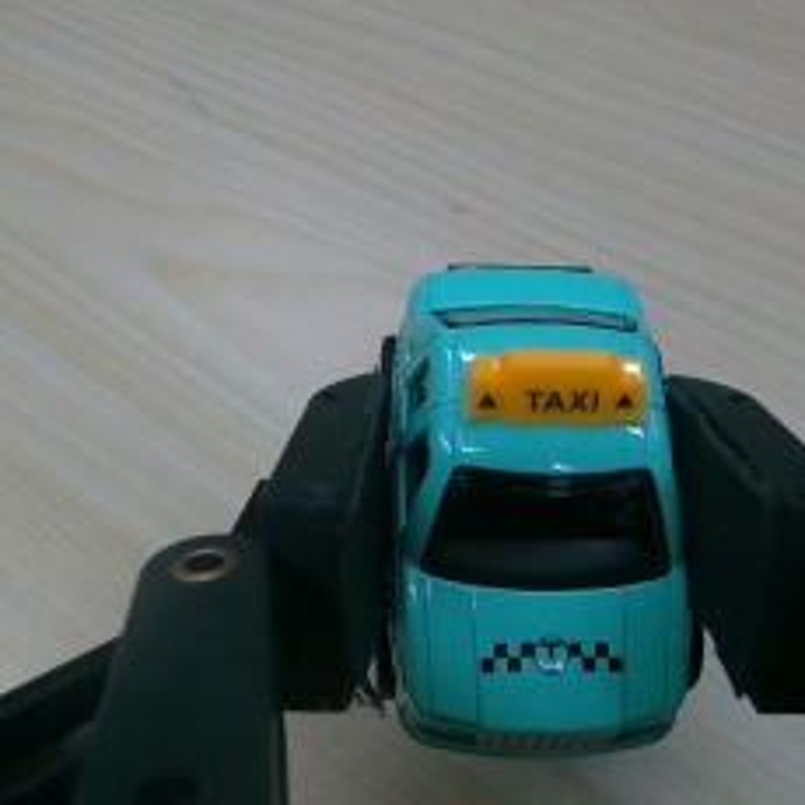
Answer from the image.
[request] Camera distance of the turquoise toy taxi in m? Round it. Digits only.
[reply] 0.08
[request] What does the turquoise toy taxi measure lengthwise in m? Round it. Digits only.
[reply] 0.05
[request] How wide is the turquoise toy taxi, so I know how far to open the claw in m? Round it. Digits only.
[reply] 0.03
